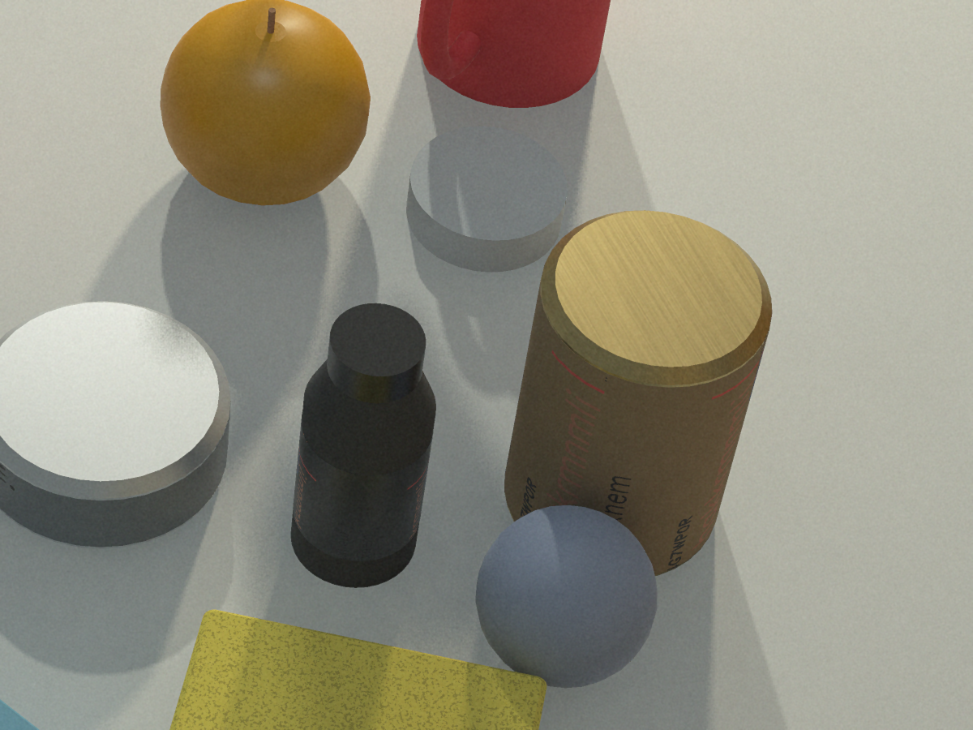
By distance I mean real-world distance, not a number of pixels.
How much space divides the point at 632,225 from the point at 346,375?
109mm

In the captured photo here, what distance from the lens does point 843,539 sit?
39.29 inches

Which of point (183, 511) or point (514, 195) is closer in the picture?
point (183, 511)

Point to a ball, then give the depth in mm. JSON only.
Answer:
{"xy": [567, 595], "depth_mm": 904}

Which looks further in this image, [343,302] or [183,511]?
[343,302]

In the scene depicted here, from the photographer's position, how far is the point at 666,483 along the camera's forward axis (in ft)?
3.061

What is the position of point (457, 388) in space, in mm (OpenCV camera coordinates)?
(-10, 8, 1023)

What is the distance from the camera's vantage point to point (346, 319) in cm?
90.3

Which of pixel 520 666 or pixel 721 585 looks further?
pixel 721 585

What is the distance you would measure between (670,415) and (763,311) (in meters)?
0.045

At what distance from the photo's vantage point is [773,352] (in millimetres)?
1050

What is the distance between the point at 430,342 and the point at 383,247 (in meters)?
0.048

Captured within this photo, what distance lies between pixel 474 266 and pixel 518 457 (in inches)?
4.60

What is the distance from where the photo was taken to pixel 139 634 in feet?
3.085

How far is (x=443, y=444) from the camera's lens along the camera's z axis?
100.6 centimetres

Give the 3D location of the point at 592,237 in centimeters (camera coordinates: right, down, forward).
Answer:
(3.4, -4.1, 92.6)

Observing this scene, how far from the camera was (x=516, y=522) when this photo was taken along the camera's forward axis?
0.929m

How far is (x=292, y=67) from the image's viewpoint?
1022 millimetres
